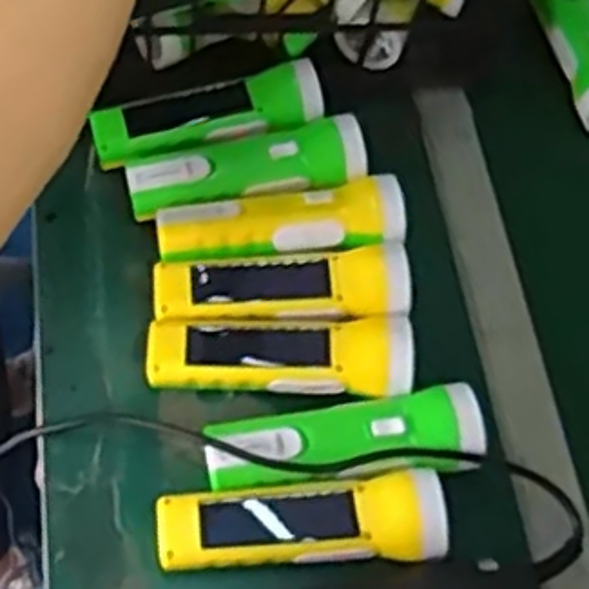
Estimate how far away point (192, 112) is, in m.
0.73
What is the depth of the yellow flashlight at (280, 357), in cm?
66.7
